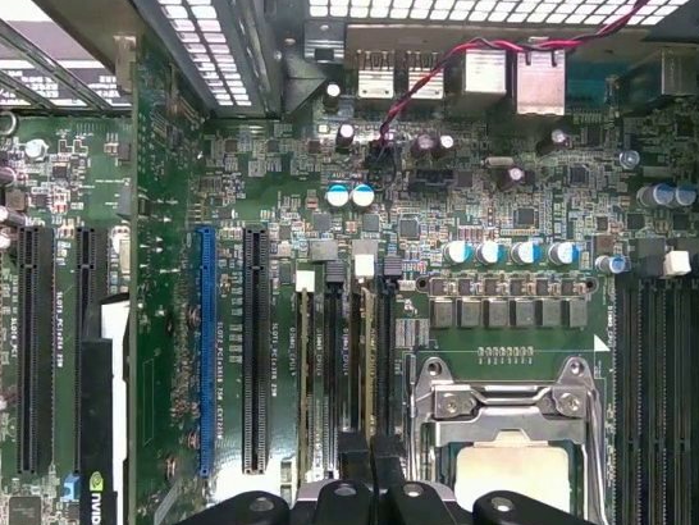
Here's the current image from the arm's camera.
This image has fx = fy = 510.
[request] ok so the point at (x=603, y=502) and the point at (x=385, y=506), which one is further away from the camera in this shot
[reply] the point at (x=603, y=502)
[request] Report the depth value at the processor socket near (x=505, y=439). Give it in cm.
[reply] approximately 19.2 cm
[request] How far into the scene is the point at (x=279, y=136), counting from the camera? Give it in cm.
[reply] approximately 19.4 cm
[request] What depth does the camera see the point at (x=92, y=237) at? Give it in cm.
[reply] approximately 18.3 cm
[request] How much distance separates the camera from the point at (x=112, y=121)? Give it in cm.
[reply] approximately 19.1 cm
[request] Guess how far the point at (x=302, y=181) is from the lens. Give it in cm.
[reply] approximately 19.4 cm
